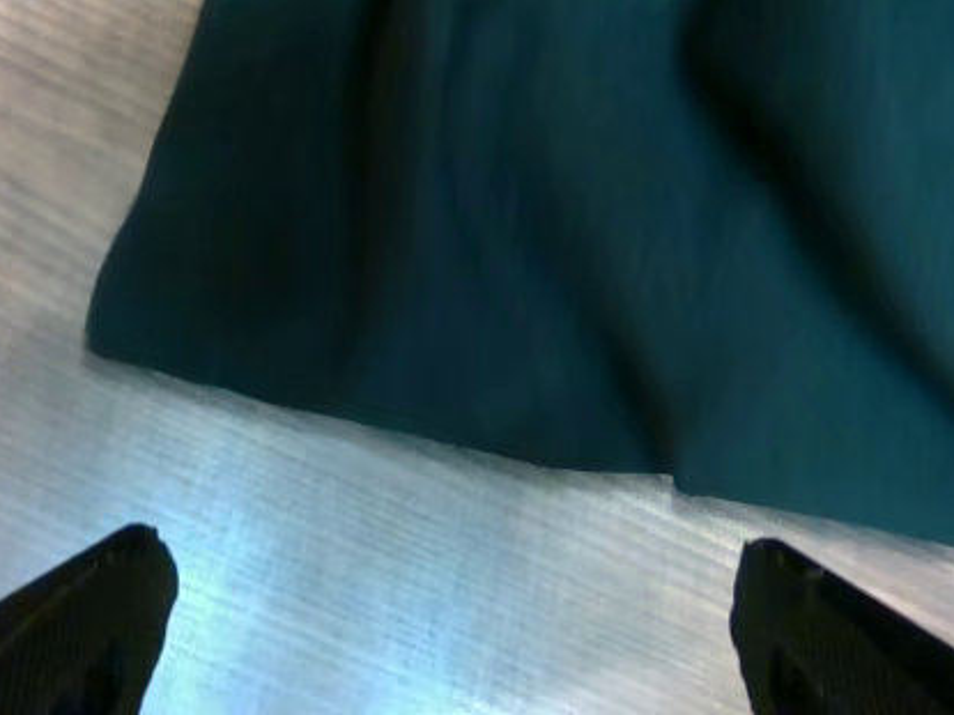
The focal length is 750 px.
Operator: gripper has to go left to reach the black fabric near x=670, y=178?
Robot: no
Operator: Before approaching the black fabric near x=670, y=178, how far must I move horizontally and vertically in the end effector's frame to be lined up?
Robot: right by 4.0 cm and up by 3.2 cm
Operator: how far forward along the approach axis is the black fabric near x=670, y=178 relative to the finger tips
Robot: 6.3 cm
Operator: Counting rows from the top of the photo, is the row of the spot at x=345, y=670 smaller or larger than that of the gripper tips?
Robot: larger
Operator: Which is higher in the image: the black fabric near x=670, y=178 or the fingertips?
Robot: the black fabric near x=670, y=178
